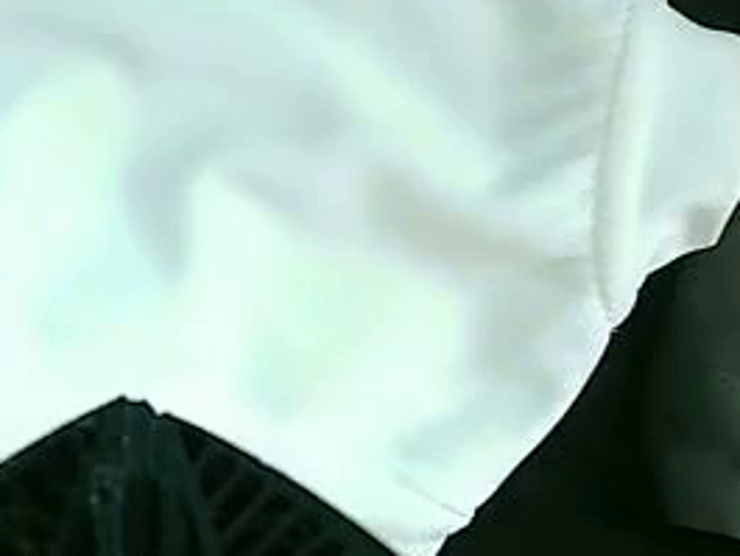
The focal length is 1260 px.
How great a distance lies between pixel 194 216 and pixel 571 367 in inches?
3.32

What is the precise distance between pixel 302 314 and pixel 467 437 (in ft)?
0.142

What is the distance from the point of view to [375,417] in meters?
0.268

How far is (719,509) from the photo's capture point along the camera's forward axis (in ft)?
0.896

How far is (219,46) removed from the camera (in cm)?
25.5

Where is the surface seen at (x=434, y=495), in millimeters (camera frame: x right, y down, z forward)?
(13, 45, 269)

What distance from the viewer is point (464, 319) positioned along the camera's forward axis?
0.886 feet

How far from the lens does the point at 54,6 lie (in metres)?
0.249

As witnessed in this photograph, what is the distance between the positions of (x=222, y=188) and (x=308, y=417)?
0.051 m

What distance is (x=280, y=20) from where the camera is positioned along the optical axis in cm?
25.6

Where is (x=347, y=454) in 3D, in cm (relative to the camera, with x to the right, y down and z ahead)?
(-0.5, 3.6, 26.6)

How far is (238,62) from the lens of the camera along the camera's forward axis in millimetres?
256

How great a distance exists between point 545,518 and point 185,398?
0.083 meters

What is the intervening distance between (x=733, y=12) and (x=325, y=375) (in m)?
0.113

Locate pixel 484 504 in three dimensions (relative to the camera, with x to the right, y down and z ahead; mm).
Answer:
(24, 48, 279)

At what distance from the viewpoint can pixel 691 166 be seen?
0.270 meters

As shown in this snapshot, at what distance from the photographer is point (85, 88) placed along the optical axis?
250 mm

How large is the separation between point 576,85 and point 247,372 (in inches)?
3.51
